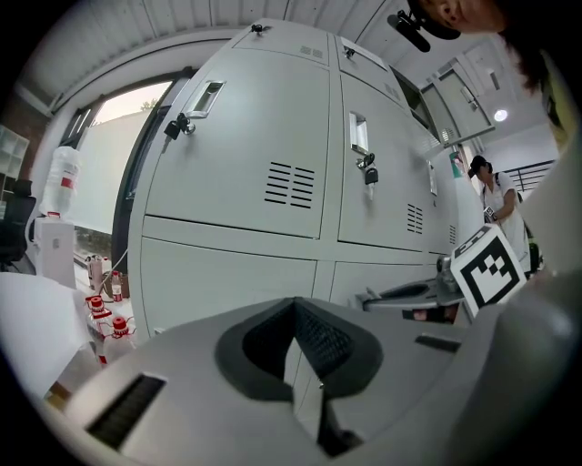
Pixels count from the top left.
(1) Identify whichever of the surface at <414, 278> and the surface at <282, 213> lies farther from the camera.
A: the surface at <282, 213> B: the surface at <414, 278>
Solution: B
(2) Tell me the depth offset from the surface at <215, 170> to the surface at <295, 135>.
A: 2.1 in B: 1.0 in
Solution: B
(3) Is the surface at <346, 213> or the surface at <227, 166> the nearer one?
A: the surface at <346, 213> B: the surface at <227, 166>
Solution: B
(4) How far is the surface at <375, 242> to the surface at <227, 166>?
A: 22.8 in B: 33.8 in C: 10.4 in D: 15.4 in
Solution: C
(5) How far off is the surface at <295, 135> from the surface at <346, 213>?
A: 1.4 in B: 5.9 in C: 12.2 in D: 2.8 in
Solution: B
(6) How much distance separates the camera from the surface at <375, 242>?
A: 8.6 in B: 16.1 in
Solution: A
